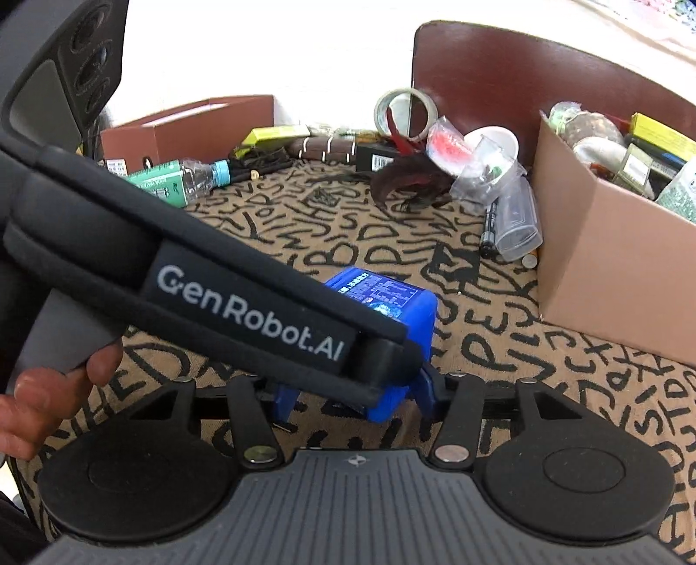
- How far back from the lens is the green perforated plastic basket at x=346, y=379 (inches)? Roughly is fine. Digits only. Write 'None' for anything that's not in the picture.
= None
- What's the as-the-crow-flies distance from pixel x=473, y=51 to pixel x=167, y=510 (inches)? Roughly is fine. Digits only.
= 21
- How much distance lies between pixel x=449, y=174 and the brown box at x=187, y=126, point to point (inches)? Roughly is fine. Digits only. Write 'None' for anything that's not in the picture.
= 15
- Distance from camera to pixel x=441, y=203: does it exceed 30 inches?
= No.
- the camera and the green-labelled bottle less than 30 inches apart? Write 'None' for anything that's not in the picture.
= Yes.
